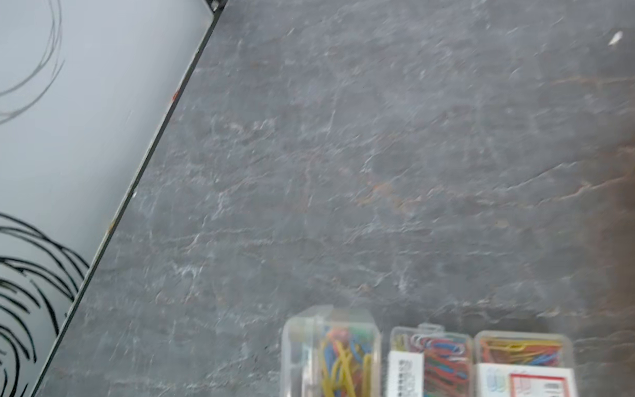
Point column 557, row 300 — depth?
217 mm
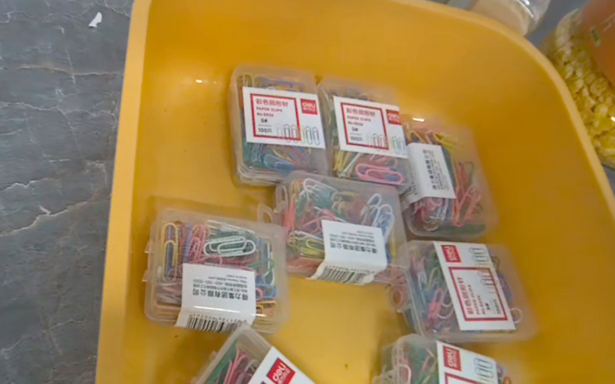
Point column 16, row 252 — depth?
190 mm
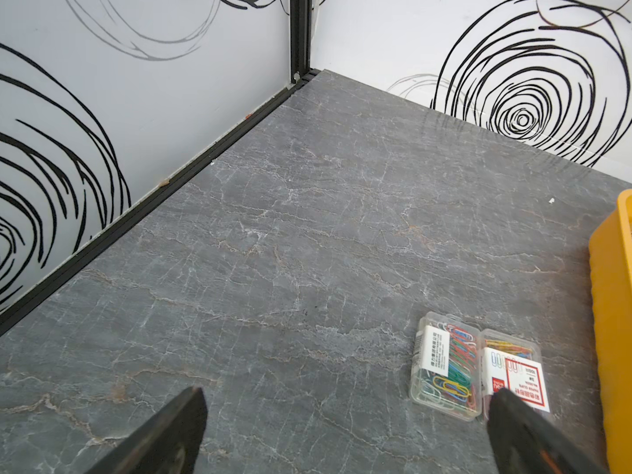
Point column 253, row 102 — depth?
534 mm
